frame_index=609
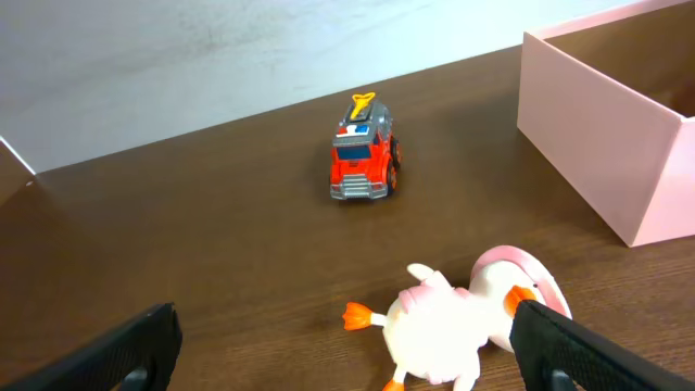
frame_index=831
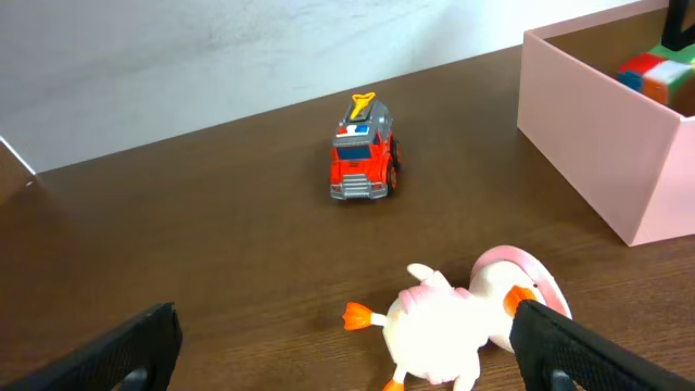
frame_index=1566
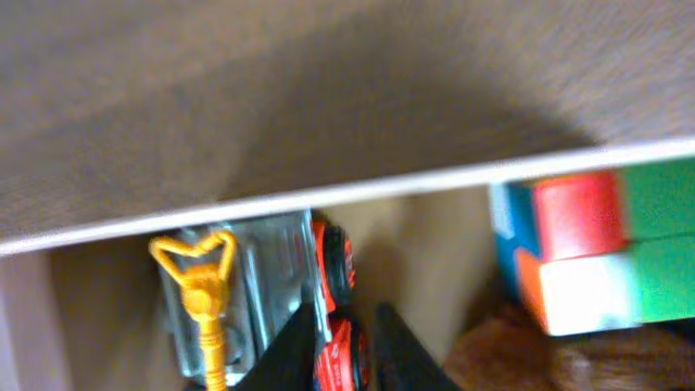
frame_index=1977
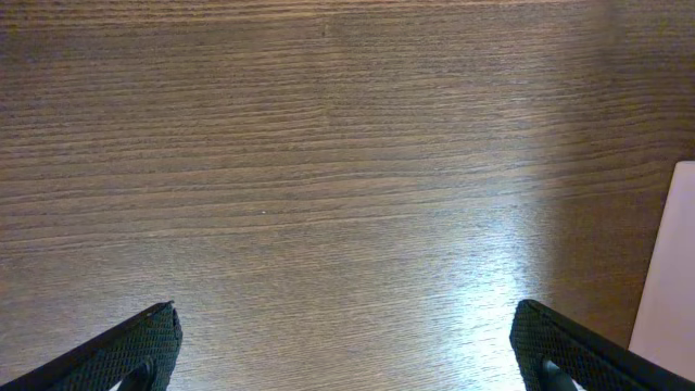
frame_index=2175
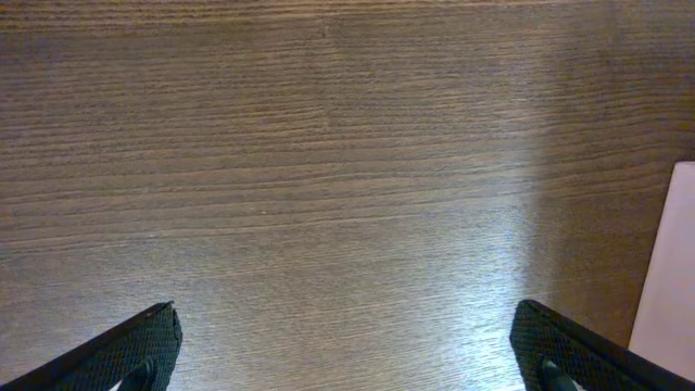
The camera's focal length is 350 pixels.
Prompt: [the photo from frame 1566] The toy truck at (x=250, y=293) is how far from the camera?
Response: About 4.2 inches.

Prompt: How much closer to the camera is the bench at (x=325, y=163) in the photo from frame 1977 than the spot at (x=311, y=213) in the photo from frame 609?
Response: 7.0 inches.

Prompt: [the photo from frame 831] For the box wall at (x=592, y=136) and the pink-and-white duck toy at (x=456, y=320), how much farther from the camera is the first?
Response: About 2.7 inches.

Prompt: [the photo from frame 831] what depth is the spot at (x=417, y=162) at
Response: About 15.2 inches.

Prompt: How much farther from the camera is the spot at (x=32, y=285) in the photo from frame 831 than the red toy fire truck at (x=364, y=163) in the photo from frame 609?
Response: 2.2 inches.

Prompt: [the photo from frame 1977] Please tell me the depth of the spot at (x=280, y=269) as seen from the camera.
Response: About 7.7 inches.

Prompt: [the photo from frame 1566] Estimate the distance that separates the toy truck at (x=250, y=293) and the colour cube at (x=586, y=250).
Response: About 4.1 inches.

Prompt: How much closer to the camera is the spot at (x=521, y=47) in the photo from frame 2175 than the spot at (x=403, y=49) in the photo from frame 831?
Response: 14.7 inches.

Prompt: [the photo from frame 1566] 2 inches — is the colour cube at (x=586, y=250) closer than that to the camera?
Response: No.

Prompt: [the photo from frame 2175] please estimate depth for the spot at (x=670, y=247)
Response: About 8.1 inches.

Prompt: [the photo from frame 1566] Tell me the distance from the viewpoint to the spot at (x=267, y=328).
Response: About 4.2 inches.

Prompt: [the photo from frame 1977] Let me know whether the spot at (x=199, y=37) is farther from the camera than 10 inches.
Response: No.

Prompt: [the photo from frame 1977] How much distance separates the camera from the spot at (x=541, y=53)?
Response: About 7.2 inches.

